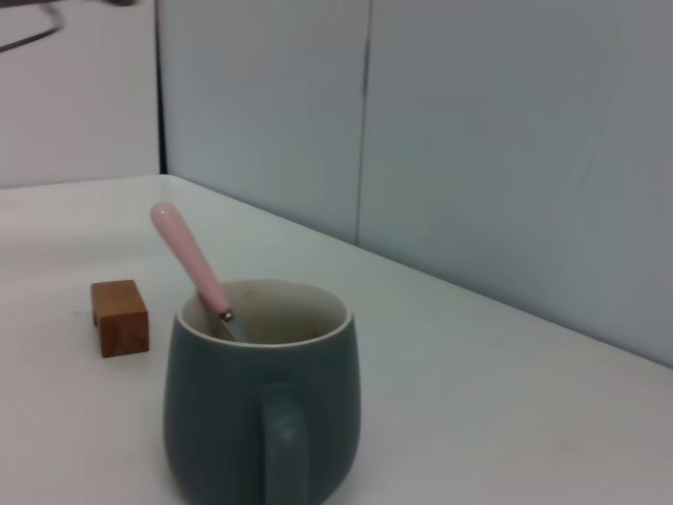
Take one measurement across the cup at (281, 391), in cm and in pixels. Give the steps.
True span ≈ 8.5 cm
Opposite edges: (165, 391), (360, 391)
Apparent span = 360 - 165 = 195 px
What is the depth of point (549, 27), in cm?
47.0
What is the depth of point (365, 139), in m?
0.63
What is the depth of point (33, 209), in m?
0.72
